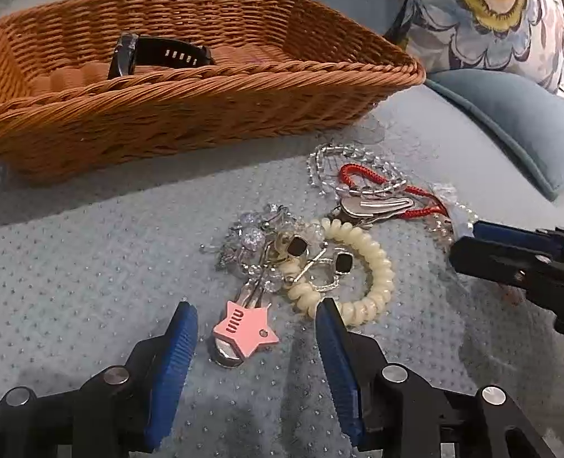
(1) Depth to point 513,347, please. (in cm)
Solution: 15.1cm.
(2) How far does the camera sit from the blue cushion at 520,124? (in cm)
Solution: 37.2cm.
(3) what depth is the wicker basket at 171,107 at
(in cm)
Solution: 13.5cm.
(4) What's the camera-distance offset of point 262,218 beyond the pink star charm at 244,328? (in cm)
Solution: 4.6cm.
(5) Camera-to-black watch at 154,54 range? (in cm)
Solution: 18.6cm.
